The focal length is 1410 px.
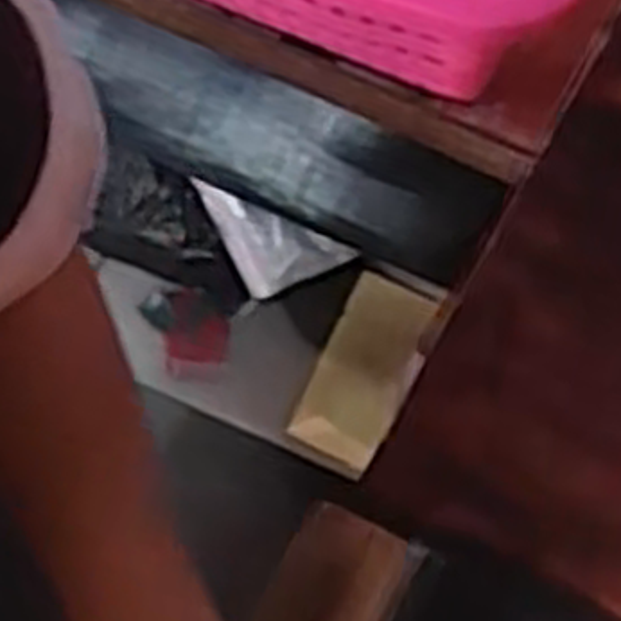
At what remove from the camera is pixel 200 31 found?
78.6cm

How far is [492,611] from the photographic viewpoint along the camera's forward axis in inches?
17.55

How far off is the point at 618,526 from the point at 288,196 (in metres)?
0.784

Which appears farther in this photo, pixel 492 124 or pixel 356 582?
pixel 492 124

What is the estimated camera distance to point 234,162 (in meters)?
1.214

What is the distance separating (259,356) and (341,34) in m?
0.563

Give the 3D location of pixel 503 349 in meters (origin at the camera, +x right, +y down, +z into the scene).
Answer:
(0.066, 0.013, 0.481)

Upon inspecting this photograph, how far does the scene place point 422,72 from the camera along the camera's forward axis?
708 millimetres

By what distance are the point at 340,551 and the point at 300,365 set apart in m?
0.807

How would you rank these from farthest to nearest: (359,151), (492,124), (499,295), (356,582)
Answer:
(359,151) > (492,124) > (499,295) > (356,582)

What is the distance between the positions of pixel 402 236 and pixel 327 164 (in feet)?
0.287

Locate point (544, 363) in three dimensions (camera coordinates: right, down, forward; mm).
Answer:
(80, 18, 476)

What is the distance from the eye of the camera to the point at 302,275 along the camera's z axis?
123.2 cm

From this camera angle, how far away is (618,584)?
449mm

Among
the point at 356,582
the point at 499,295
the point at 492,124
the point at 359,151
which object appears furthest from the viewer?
the point at 359,151

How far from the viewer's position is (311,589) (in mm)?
424

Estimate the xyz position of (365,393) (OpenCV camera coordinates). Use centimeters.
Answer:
(4.7, 7.2, 121.7)

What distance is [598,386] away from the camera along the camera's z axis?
46.9 centimetres

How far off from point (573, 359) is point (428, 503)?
69mm

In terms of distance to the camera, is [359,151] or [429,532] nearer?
[429,532]

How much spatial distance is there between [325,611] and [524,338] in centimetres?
12.2

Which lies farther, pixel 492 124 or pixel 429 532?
pixel 492 124

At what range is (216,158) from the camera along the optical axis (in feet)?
3.985
